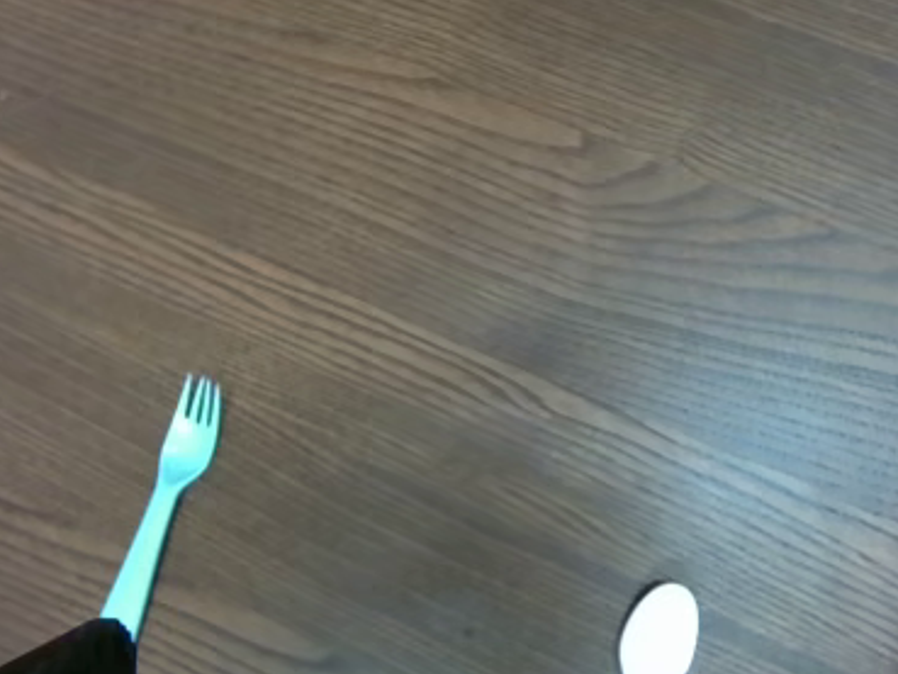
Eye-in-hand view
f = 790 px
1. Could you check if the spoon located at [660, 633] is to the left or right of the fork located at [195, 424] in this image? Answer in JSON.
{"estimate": "right"}
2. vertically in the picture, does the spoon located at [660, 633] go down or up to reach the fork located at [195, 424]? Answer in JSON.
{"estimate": "up"}
